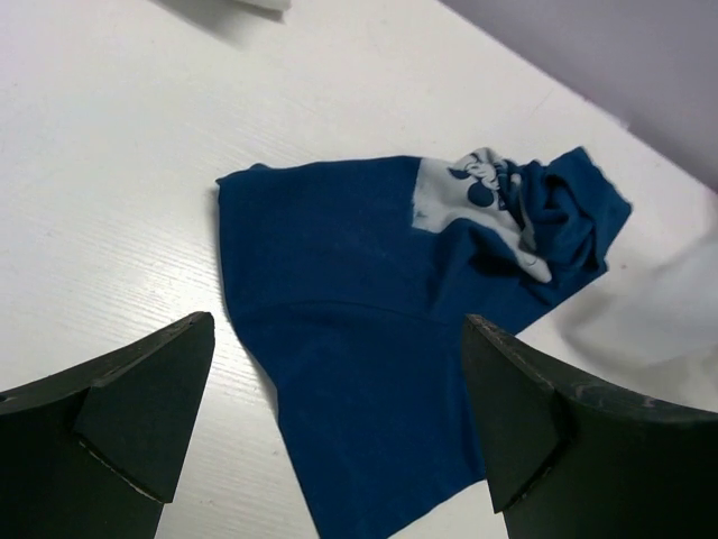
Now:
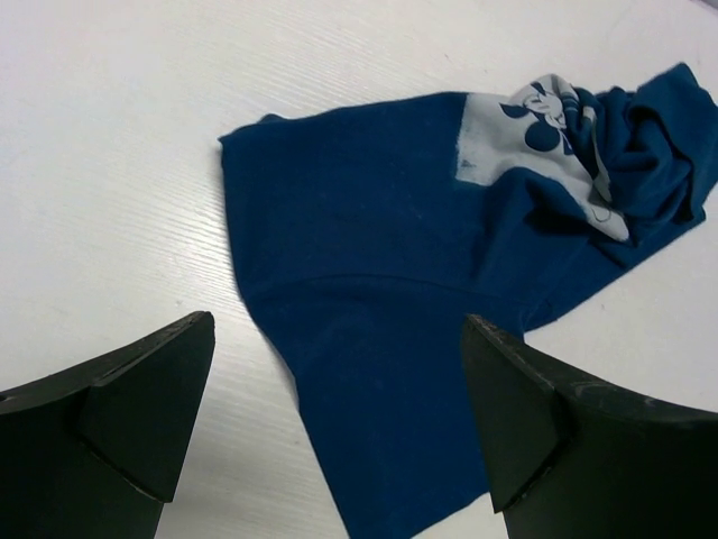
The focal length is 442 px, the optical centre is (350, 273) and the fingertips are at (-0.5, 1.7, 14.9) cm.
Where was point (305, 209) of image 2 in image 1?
[288, 244]
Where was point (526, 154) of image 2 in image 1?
[468, 208]
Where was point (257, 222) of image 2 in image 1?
[246, 253]
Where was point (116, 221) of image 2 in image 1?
[118, 246]
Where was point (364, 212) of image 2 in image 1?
[337, 249]
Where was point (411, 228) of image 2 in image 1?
[376, 265]
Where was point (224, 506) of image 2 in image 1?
[205, 514]
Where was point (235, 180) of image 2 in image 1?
[229, 216]
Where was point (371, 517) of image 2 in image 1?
[342, 524]
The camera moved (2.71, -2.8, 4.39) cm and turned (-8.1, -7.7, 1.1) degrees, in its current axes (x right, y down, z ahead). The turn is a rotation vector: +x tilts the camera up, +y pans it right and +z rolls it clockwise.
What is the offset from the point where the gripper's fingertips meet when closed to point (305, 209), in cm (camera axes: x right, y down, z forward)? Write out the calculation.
Same point in image 1: (288, 244)
Lens distortion: small
With the camera's turn undone = (288, 244) rotated by (8.1, 7.7, -1.1) degrees = (346, 181)
Disparity in x = 346 - 305 = 41 px
Pixels from centre = 346 - 350 = -4 px
Depth = (focal length · move right - pixels from centre · move ahead) / disparity = (442 · 2.71 - (-4) · 4.39) / 41 = (1197.82 - (-17.56)) / 41 = 1215.38 / 41 = 29.6 cm
Right of the camera = (x - centre x) · depth / focal length = (305 - 350) · 29.6 / 442 = -3.0 cm
Down from the camera = (y - centre y) · depth / focal length = (209 - 273) · 29.6 / 442 = -4.3 cm
From the fingertips = (right, down, depth) - fingertips = (-3.0, -4.3, 29.6) - (-0.5, 1.7, 14.9) = (-2.5, -6.0, 14.7) cm
Between the fingers? no
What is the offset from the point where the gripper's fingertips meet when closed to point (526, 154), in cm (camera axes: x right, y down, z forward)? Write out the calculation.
Same point in image 1: (468, 208)
Lens distortion: small, but the parallax is too slight for a reliable depth
Depth ≈ 34.3 cm
Right of the camera ≈ 13.8 cm
Down from the camera ≈ -9.3 cm
From the fingertips = (right, down, depth) - fingertips = (13.8, -9.3, 34.3) - (-0.5, 1.7, 14.9) = (14.3, -11.0, 19.4) cm
Between the fingers? no
